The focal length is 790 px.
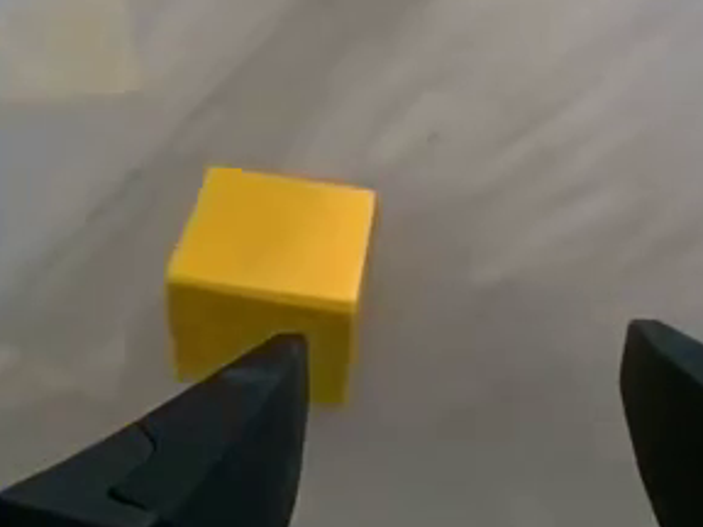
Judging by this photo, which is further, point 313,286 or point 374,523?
point 374,523

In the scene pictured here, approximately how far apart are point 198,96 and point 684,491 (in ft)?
0.338

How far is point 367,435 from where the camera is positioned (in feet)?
0.481

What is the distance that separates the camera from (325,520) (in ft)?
0.483

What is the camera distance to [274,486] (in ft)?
0.282

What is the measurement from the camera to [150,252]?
5.74 inches

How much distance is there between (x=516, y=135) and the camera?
0.144 m

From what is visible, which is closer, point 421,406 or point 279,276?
point 279,276

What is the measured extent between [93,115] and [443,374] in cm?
8.0

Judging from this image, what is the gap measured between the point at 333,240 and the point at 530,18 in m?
0.058

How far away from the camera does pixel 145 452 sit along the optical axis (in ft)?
0.220

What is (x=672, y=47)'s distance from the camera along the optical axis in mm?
143

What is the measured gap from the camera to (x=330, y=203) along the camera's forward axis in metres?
0.129

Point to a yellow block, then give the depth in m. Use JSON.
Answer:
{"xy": [274, 274], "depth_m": 0.119}

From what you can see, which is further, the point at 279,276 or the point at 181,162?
the point at 181,162

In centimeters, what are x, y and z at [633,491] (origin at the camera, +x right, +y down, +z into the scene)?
(5.2, 4.2, 14.6)

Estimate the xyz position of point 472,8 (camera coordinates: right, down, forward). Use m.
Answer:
(0.022, -0.047, 0.143)

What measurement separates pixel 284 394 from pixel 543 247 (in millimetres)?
73
